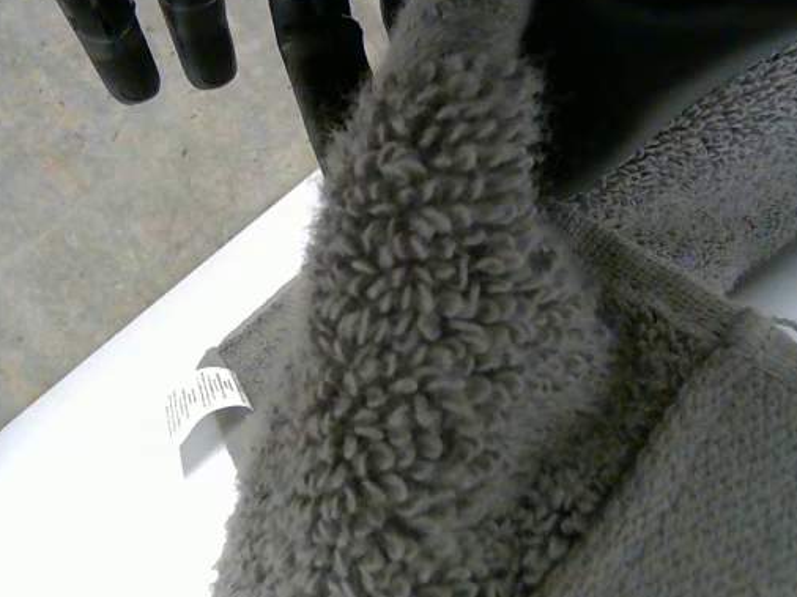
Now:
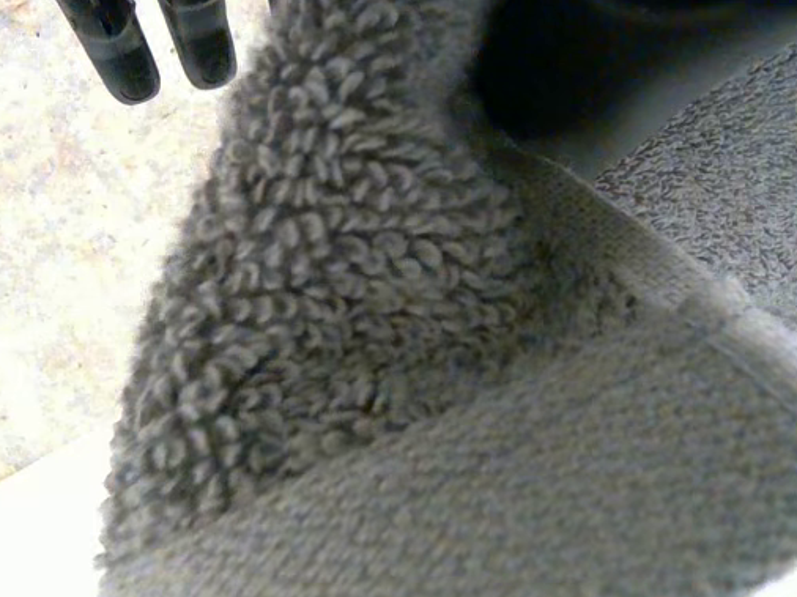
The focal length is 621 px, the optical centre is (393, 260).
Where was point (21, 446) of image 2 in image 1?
[45, 364]
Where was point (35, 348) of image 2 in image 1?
[31, 265]
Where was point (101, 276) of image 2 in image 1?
[78, 178]
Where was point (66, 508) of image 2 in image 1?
[94, 404]
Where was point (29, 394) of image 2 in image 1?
[38, 312]
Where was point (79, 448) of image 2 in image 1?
[101, 354]
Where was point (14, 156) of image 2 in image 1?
out of view
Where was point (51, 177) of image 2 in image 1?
out of view
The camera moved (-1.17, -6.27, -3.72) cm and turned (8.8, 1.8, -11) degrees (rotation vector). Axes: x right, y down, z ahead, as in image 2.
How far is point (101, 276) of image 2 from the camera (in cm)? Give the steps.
Match in image 1: (78, 178)
Lens distortion: small
With the camera's turn undone = (78, 178) rotated by (-8.8, -1.8, 11) degrees = (71, 212)
Parallax in y = 212 - 276 = -64 px
Pixels from centre = 212 - 260 = -48 px
Depth = (focal length * move down - pixels from centre * move ahead) / parallax = (621 * (-6.27) - (-48) * (-3.72)) / (-64) = (-3893.67 - 178.56) / (-64) = -4072.23 / (-64) = 63.6 cm
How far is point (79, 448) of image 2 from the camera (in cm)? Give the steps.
Match in image 1: (101, 354)
Lens distortion: small
With the camera's turn undone = (101, 354) rotated by (-8.8, -1.8, 11) degrees = (45, 393)
Parallax in y = 393 - 448 = -55 px
Pixels from centre = 393 - 260 = 133 px
Depth = (focal length * move down - pixels from centre * move ahead) / parallax = (621 * (-6.27) - 133 * (-3.72)) / (-55) = (-3893.67 - (-494.76)) / (-55) = -3398.91 / (-55) = 61.8 cm
